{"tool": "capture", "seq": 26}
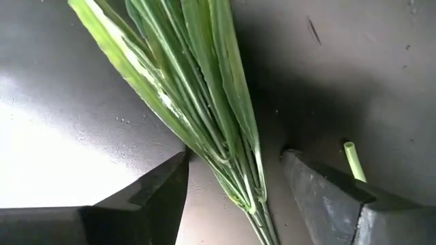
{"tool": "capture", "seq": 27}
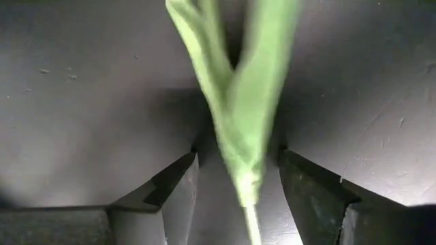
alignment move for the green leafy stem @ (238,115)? Left by 0.4 cm, up by 2.5 cm.
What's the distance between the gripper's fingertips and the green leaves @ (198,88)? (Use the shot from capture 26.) 4.3 cm.
